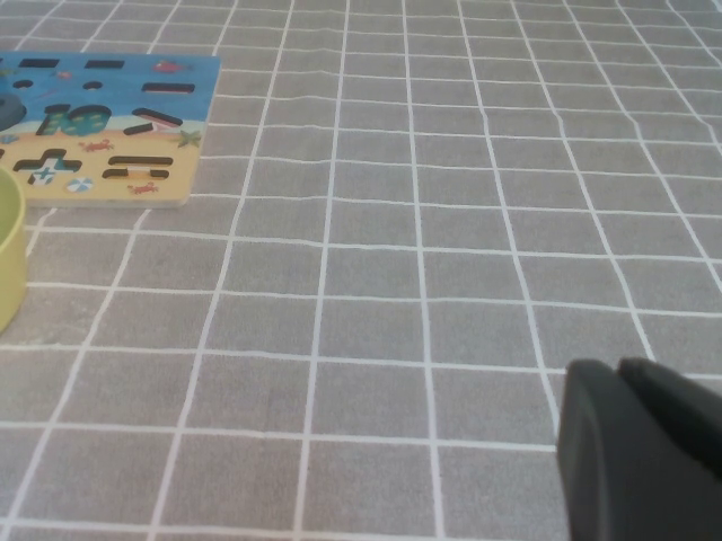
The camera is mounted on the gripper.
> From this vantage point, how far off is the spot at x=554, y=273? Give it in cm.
33.2 cm
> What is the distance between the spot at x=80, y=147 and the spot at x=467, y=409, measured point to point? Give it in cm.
28.2 cm
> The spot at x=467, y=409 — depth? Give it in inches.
10.6 in
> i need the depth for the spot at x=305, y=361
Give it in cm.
28.9 cm
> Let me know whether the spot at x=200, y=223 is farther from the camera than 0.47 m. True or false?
False
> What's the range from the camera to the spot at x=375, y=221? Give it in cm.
36.5 cm
